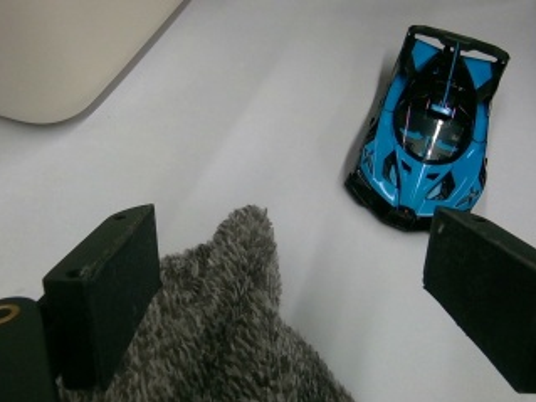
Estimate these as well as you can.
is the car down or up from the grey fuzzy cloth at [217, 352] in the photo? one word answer Up.
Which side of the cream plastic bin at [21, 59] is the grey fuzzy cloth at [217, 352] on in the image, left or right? Right.
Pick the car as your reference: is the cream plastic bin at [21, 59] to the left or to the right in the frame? Left.
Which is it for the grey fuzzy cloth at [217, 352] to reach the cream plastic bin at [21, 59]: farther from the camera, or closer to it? Farther.
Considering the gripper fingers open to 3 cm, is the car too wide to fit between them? Yes.
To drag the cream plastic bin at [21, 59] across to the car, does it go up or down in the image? Down.
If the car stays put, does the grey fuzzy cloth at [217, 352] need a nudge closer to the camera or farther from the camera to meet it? Farther.
